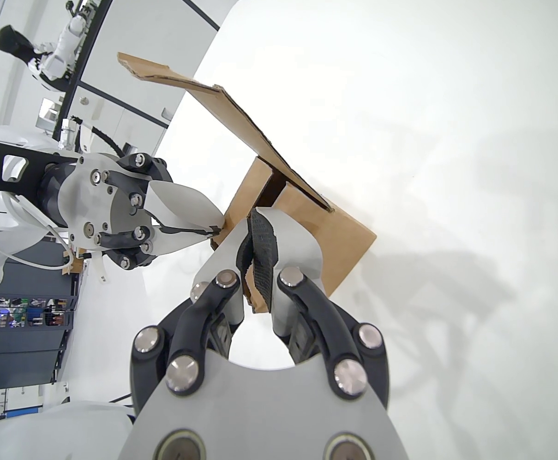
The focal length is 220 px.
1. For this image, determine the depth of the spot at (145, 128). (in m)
0.73 m
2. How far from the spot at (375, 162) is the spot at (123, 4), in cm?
79 cm
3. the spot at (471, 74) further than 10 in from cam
No
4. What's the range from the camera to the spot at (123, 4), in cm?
50 cm
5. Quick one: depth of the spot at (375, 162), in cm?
18 cm
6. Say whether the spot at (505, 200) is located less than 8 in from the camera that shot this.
Yes
